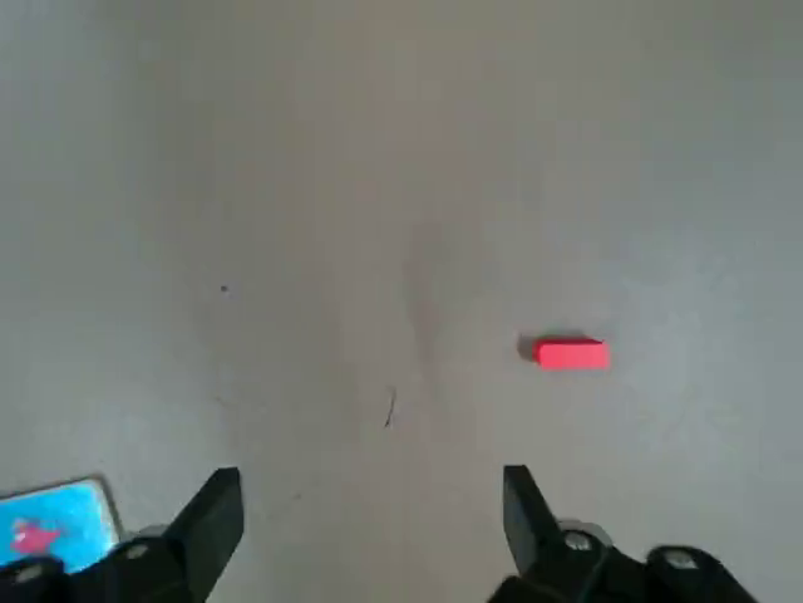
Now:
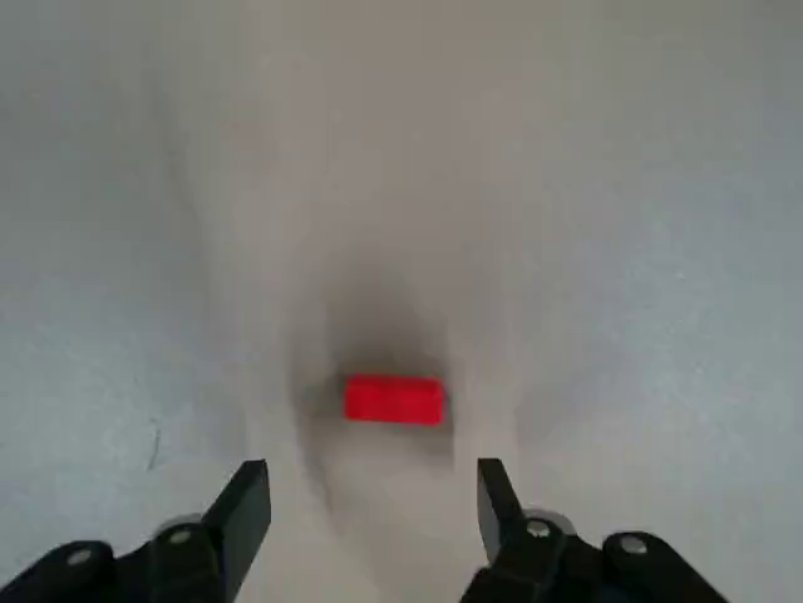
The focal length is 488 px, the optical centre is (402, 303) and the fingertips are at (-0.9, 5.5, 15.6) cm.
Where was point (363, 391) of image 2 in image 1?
[547, 350]
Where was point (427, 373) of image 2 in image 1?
[591, 335]
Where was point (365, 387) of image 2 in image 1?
[549, 348]
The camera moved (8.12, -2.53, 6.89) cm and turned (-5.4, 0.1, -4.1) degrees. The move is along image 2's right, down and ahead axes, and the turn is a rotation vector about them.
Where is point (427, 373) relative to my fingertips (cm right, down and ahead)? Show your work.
Same point in image 1: (591, 335)
Lens distortion: small
Without the rotation = (591, 335) rotated by (5.4, -0.1, 4.1) degrees = (588, 302)
Disparity in x = 588 - 427 = 161 px
Pixels from centre = 588 - 402 = 186 px
Depth = (focal length * move right - pixels from centre * move ahead) / disparity = (488 * 8.12 - 186 * 6.89) / 161 = (3962.56 - 1281.54) / 161 = 2681.02 / 161 = 16.7 cm
Right of the camera = (x - centre x) * depth / focal length = (427 - 402) * 16.7 / 488 = 0.9 cm
Down from the camera = (y - centre y) * depth / focal length = (373 - 303) * 16.7 / 488 = 2.4 cm
Offset = (right, down, depth) - fingertips = (0.9, 2.4, 16.7) - (-0.9, 5.5, 15.6) = (1.8, -3.1, 1.1) cm
Between the fingers? no
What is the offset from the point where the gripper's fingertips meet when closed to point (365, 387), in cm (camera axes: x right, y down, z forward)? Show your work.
Same point in image 1: (549, 348)
Lens distortion: small
Without the rotation = (549, 348) rotated by (5.4, -0.1, 4.1) degrees = (545, 312)
Disparity in x = 545 - 365 = 180 px
Pixels from centre = 545 - 402 = 143 px
Depth = (focal length * move right - pixels from centre * move ahead) / disparity = (488 * 8.12 - 143 * 6.89) / 180 = (3962.56 - 985.27) / 180 = 2977.29 / 180 = 16.5 cm
Right of the camera = (x - centre x) * depth / focal length = (365 - 402) * 16.5 / 488 = -1.3 cm
Down from the camera = (y - centre y) * depth / focal length = (387 - 303) * 16.5 / 488 = 2.8 cm
Offset = (right, down, depth) - fingertips = (-1.3, 2.8, 16.5) - (-0.9, 5.5, 15.6) = (-0.4, -2.7, 0.9) cm
Between the fingers? no
